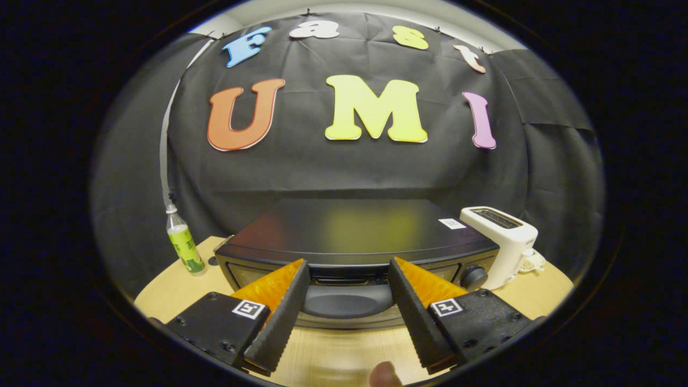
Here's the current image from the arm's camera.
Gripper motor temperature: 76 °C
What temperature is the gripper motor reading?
76 °C
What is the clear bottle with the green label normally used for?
Holding liquid
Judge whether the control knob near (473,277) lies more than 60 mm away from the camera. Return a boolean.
true
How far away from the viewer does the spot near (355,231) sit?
206 mm from the camera.
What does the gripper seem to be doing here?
It seems to be reaching toward the front of a black box-shaped appliance on the table.
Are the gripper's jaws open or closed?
The gripper is open, with a clear gap between its two jaws.
